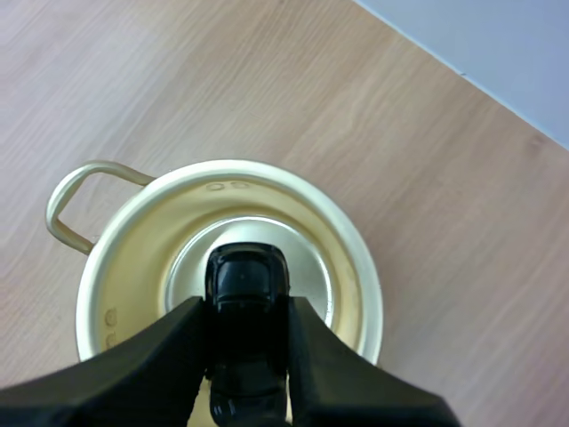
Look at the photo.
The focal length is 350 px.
(1) How big is the depth gap between the spot at pixel (38, 362) and the spot at pixel (212, 165)?
Solution: About 3.4 in
(2) Of the open round golden metal pot at (359, 277) and the spot at pixel (268, 89), which sits deeper in the scene?
Solution: The spot at pixel (268, 89)
(3) Please report the distance between the lens and the spot at pixel (323, 27).
Solution: About 9.9 in
